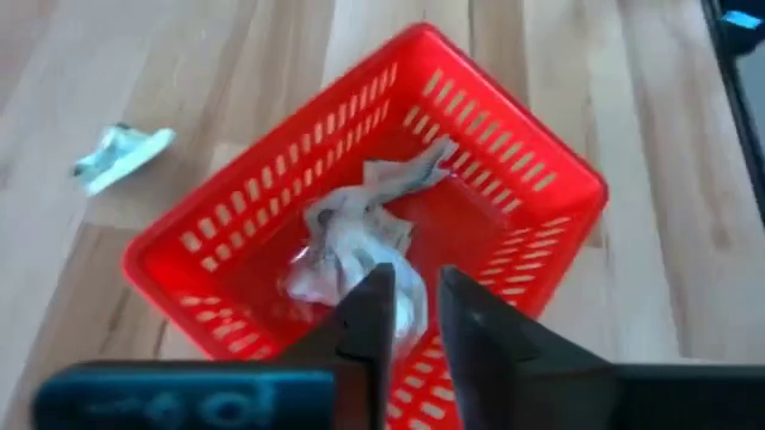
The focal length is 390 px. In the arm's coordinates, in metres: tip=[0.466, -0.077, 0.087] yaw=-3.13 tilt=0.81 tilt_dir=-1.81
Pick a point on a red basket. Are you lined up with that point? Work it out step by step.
Red basket: pixel (502, 131)
Where the gripper would land if lowered straight down: (364, 328)
Error right in the picture ≈ 0.054 m
Error up in the picture ≈ 0.084 m
Picture right, in the arm's axes = (cos(yaw), sin(yaw)) = (cos(-3.13), sin(-3.13)) = (-1.000, -0.012)
Picture up, in the arm's axes = (-sin(yaw), cos(yaw)) = (0.012, -1.000)
Move = error right × picture right + error up × picture up = 0.054 × (-1.000, -0.012) + 0.084 × (0.012, -1.000) = (-0.053, -0.085) m
New position = tip + move = (0.466, -0.077) + (-0.053, -0.085) = (0.413, -0.162) m
Distance to move = √((-0.053)² + (-0.085)²) = 0.100 m
Lined up (within 0.02 m)? 0.100 ≥ 0.02, so no
